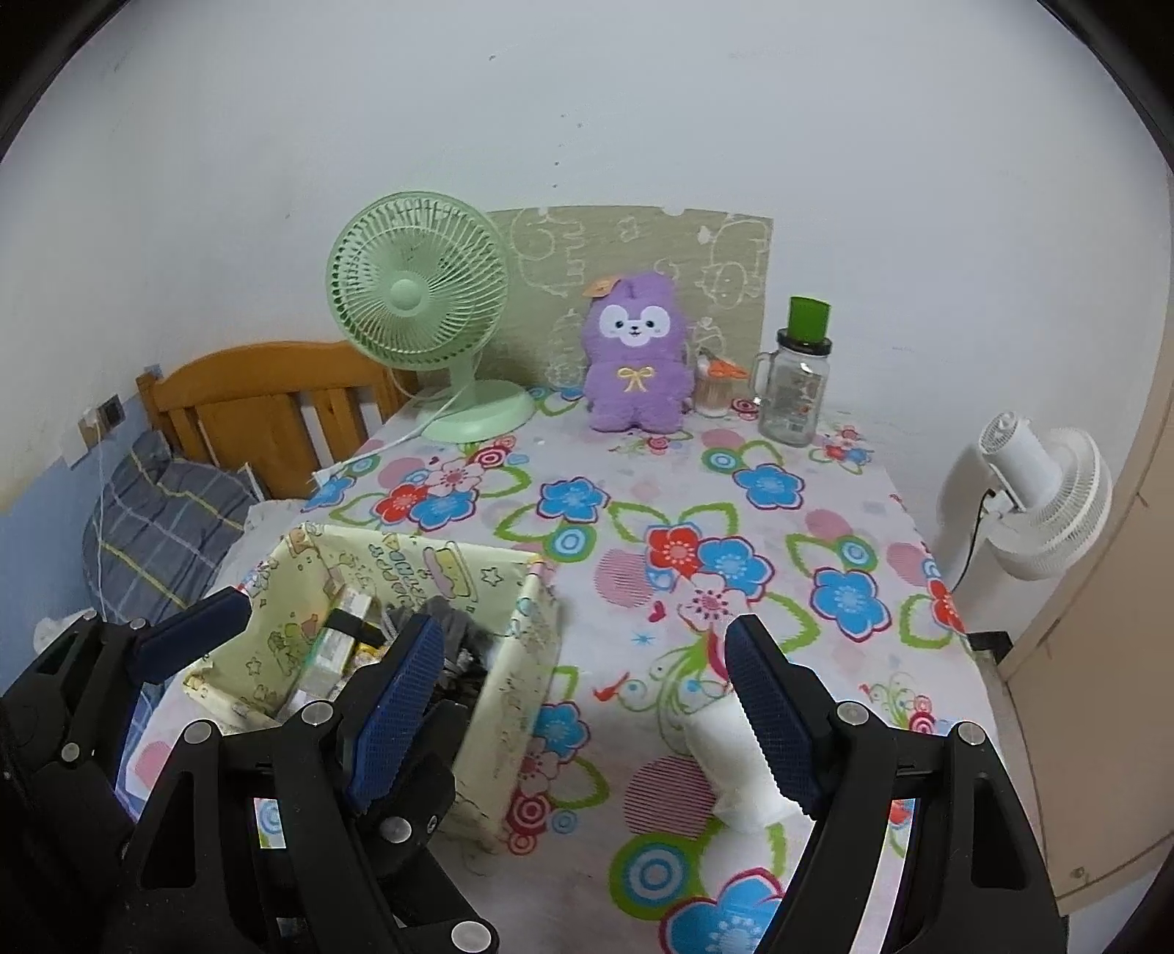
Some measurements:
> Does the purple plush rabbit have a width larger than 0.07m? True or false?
true
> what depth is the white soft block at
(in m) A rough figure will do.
0.21
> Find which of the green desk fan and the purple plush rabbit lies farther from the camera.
purple plush rabbit
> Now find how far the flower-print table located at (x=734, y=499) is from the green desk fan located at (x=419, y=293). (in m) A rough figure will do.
0.40
